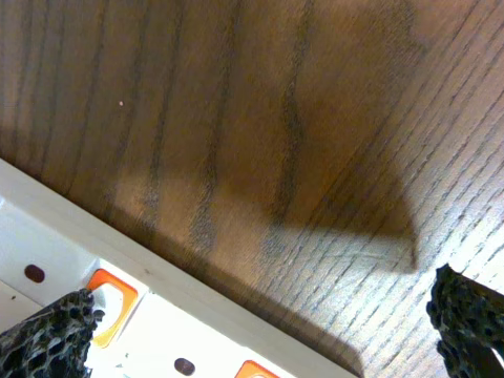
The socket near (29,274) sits 6.8 centimetres from the gripper's fingertips.
